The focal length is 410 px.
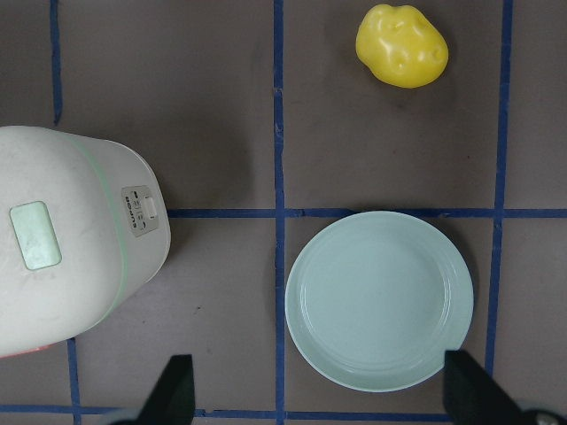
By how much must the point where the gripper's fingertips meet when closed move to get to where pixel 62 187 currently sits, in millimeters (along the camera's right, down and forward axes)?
(-166, -76, 121)

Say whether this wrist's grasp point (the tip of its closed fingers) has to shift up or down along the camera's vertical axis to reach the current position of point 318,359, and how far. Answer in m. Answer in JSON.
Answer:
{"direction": "down", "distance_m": 0.109}

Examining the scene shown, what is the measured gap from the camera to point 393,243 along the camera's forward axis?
450 mm

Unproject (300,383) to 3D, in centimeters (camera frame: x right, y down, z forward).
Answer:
(1.4, 20.6, 48.3)

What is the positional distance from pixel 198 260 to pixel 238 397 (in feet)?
0.56

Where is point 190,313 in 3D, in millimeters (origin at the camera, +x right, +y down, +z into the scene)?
(-115, 122, 478)

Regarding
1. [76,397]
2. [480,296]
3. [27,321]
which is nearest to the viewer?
[27,321]

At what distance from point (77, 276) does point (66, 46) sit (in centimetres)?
29.6

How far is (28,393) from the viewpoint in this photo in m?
0.50

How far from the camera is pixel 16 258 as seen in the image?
281 mm

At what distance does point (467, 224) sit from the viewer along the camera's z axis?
0.45 meters

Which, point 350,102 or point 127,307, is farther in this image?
point 127,307

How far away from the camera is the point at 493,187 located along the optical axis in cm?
44.8

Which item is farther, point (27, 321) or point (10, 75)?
point (10, 75)

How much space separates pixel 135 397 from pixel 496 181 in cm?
48.9

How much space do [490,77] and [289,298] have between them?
1.054 ft

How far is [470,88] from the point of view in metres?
0.44

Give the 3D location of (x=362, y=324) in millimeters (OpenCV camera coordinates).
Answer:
(84, 130, 465)

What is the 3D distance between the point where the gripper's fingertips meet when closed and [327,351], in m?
0.33

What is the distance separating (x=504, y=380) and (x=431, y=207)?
22.1 centimetres

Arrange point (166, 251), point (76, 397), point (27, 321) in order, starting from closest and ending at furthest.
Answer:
point (27, 321) < point (166, 251) < point (76, 397)

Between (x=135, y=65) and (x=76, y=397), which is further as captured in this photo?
(x=76, y=397)

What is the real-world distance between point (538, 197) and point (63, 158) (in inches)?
18.14

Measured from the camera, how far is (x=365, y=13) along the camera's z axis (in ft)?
1.42

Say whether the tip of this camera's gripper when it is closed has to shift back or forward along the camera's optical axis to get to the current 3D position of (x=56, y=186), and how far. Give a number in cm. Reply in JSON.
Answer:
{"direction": "forward", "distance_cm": 12.0}

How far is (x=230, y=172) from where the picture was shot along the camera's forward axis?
1.501ft

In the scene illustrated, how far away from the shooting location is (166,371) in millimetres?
132
